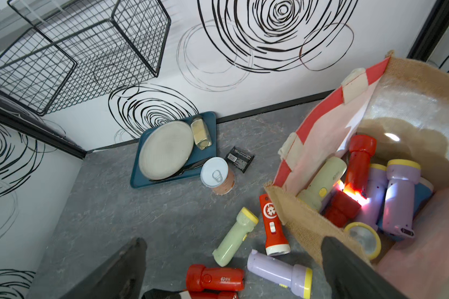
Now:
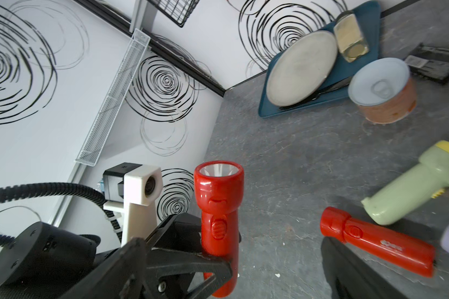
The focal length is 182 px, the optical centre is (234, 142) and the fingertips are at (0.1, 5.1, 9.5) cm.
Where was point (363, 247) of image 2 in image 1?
[213, 287]
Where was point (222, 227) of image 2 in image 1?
out of view
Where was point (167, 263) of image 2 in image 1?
out of view
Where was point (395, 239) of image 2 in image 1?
[227, 273]
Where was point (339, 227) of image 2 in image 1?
[198, 279]
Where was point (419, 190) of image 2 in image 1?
[237, 238]
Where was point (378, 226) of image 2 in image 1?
[220, 268]
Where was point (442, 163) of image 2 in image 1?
[243, 220]
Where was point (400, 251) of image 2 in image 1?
[229, 280]
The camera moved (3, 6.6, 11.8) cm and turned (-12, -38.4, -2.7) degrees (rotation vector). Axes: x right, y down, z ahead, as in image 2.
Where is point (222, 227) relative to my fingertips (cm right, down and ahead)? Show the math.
Same point in image 1: out of view, so can't triangulate
Estimated depth ≈ 15.8 cm
Right of the camera ≈ -1.0 cm
Down from the camera ≈ 6.9 cm
From the fingertips = (right, down, depth) - fingertips = (-1.0, 6.9, 15.8) - (0.1, 5.1, 9.5) = (-1.1, 1.8, 6.3) cm
Between the fingers? no
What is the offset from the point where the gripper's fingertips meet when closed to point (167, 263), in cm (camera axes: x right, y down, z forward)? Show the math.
Same point in image 1: out of view, so can't triangulate
Estimated depth ≈ 15.6 cm
Right of the camera ≈ -5.8 cm
Down from the camera ≈ 9.7 cm
From the fingertips = (right, down, depth) - fingertips = (-5.8, 9.7, 15.6) - (0.1, 5.1, 9.5) = (-5.9, 4.6, 6.1) cm
Between the fingers? no
